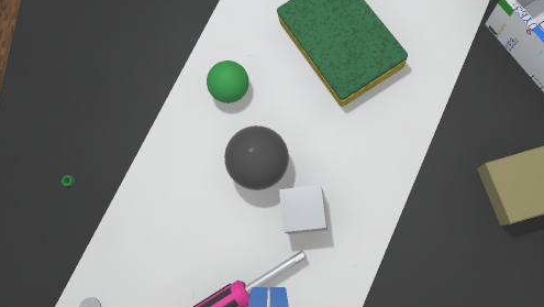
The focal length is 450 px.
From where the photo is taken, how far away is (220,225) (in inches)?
16.31

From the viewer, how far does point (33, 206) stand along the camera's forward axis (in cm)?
44.9

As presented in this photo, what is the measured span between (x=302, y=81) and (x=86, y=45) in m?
0.240

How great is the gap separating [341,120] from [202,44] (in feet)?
0.538

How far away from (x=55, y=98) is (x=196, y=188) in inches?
7.36

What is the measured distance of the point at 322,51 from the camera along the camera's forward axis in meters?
0.410

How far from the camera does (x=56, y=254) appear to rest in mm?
433

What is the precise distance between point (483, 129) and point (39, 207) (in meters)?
0.430

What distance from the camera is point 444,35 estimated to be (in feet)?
1.384

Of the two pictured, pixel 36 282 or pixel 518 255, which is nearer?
pixel 518 255

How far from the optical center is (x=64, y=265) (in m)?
0.430

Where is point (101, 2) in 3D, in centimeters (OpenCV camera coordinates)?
(-18.8, -16.6, 49.1)

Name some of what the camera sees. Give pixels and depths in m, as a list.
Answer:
- ball [256, 157]: 0.365 m
- sponge [342, 37]: 0.410 m
- screwdriver [231, 299]: 0.375 m
- block [302, 209]: 0.370 m

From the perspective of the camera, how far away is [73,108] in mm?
467

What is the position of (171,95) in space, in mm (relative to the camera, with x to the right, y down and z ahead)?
(-101, -59, 452)

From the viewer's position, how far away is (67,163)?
0.454 metres
